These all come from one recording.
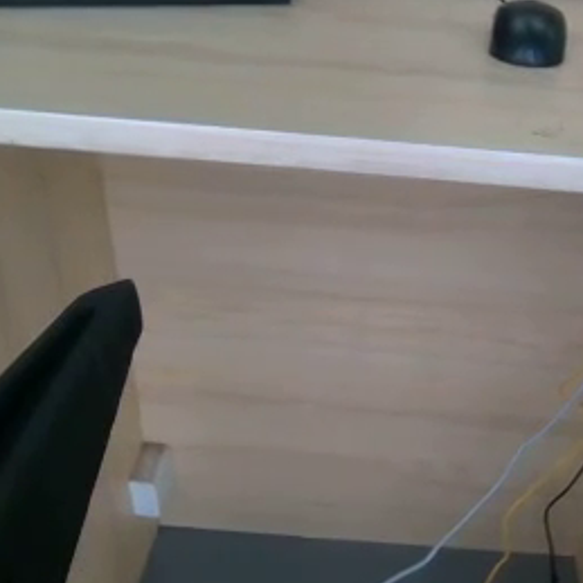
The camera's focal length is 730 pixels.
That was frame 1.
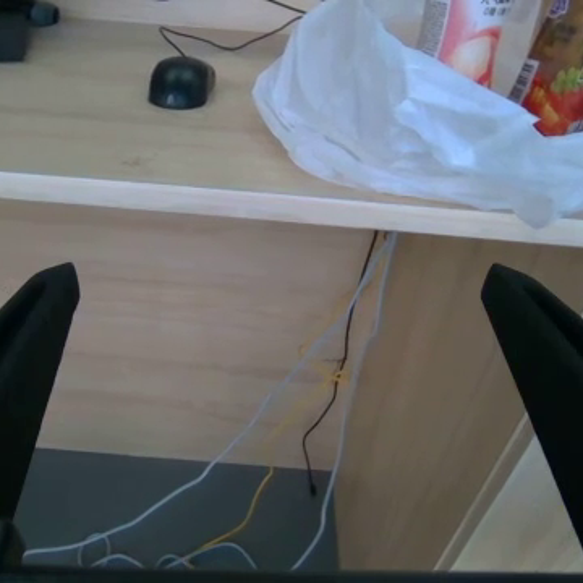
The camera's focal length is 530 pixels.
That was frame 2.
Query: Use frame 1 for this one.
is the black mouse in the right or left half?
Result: right
